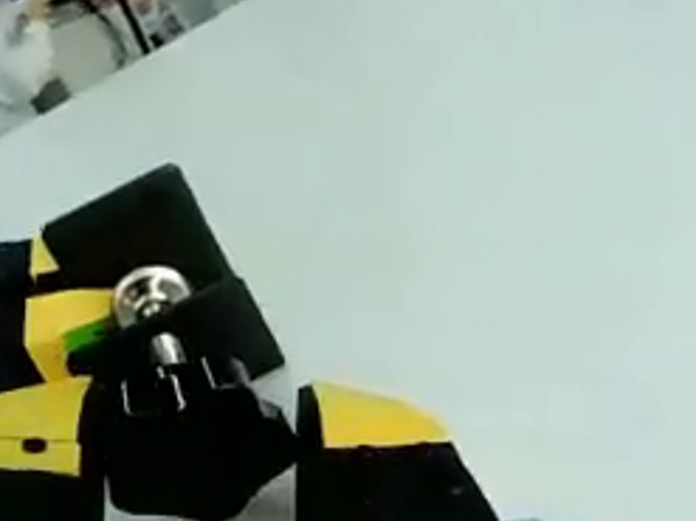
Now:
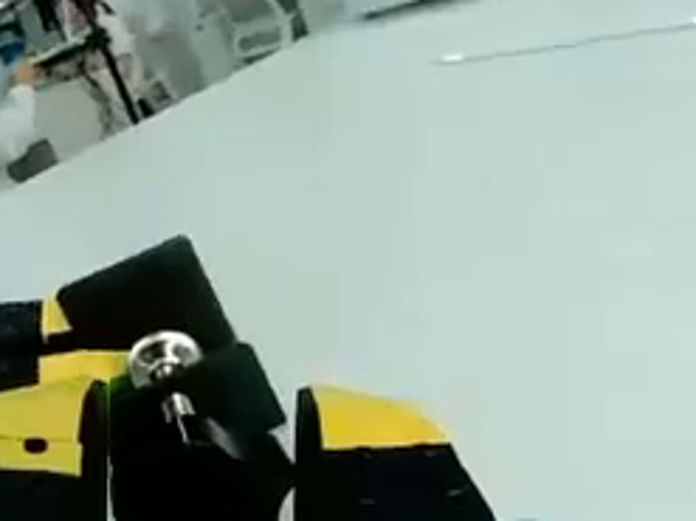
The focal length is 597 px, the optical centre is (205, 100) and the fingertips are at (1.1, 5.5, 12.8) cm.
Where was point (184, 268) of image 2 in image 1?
[173, 197]
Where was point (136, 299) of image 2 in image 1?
[122, 232]
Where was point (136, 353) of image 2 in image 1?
[121, 290]
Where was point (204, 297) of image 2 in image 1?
[194, 226]
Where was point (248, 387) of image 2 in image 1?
[242, 326]
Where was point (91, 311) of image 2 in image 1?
[77, 247]
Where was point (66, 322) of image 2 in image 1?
[53, 261]
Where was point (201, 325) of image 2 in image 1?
[190, 257]
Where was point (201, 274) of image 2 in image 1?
[191, 203]
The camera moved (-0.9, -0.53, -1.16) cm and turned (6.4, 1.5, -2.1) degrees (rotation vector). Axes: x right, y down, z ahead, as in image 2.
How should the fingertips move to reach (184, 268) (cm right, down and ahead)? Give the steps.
Match in image 1: (173, 197)
Lens distortion: small
Without the rotation = (173, 197) rotated by (-6.4, -1.5, 2.1) degrees = (151, 266)
Shift in x = 151 - 184 = -33 px
Pixels from centre = 151 - 205 = -54 px
Depth = (focal length * move right - pixels from centre * move ahead) / shift = (597 * (-0.9) - (-54) * (-1.16)) / (-33) = (-537.3 - 62.64) / (-33) = -599.94 / (-33) = 18.2 cm
Right of the camera: about -0.6 cm
Down from the camera: about 5.3 cm
From the fingertips = (right, down, depth) - fingertips = (-0.6, 5.3, 18.2) - (1.1, 5.5, 12.8) = (-1.7, -0.2, 5.4) cm
Would closing now pinch that exact spot? no
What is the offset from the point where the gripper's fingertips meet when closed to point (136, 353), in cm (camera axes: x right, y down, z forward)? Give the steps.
Match in image 1: (121, 290)
Lens distortion: large, but it mostly cancels out here
Without the rotation = (121, 290) rotated by (-6.4, -1.5, 2.1) degrees = (92, 364)
Shift in x = 92 - 136 = -44 px
Pixels from centre = 92 - 205 = -113 px
Depth = (focal length * move right - pixels from centre * move ahead) / shift = (597 * (-0.9) - (-113) * (-1.16)) / (-44) = (-537.3 - 131.08) / (-44) = -668.38 / (-44) = 15.2 cm
Right of the camera: about -1.9 cm
Down from the camera: about 6.9 cm
From the fingertips = (right, down, depth) - fingertips = (-1.9, 6.9, 15.2) - (1.1, 5.5, 12.8) = (-3.0, 1.4, 2.4) cm
Would closing now pinch that exact spot? no
